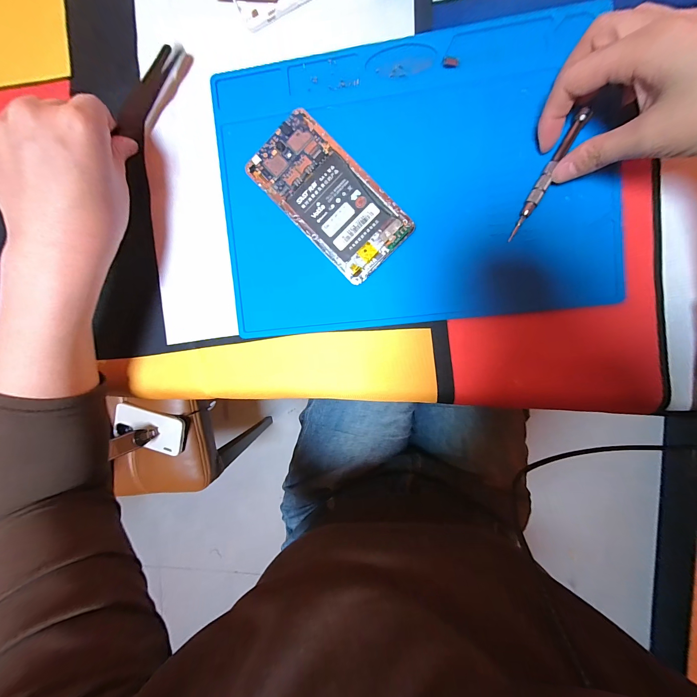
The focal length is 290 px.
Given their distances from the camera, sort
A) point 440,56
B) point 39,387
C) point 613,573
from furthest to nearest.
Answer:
1. point 613,573
2. point 440,56
3. point 39,387

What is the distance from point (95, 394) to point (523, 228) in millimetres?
387

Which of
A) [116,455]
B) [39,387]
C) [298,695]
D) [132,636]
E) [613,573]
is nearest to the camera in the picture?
[298,695]

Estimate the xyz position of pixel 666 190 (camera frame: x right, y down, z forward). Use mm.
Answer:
(248, -124, 230)

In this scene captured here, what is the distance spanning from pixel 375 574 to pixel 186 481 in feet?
1.870

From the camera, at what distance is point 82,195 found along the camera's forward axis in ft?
0.641

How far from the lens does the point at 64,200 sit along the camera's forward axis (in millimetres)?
190

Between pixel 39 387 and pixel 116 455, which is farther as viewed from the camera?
pixel 116 455

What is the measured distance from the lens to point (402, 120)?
24.9 cm

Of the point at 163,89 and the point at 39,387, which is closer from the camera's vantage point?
the point at 39,387

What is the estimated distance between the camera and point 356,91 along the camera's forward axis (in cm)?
24.7

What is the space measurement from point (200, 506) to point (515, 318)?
131.7cm

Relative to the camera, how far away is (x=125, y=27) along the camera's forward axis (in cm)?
26.2

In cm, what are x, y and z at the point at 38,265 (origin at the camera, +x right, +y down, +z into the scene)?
(-19.9, -5.3, 18.9)

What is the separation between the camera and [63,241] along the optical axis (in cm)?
19.3

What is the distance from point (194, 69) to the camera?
0.257m

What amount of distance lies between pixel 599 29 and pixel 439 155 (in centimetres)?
11.2

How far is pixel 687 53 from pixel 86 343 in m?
0.417

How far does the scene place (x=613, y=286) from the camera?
23.6 centimetres

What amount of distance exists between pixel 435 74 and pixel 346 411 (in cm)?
37.0

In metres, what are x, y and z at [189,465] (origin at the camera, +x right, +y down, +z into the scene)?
(-0.340, 0.249, 0.629)

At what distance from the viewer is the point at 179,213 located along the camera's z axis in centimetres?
26.6

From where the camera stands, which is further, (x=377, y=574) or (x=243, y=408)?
(x=243, y=408)
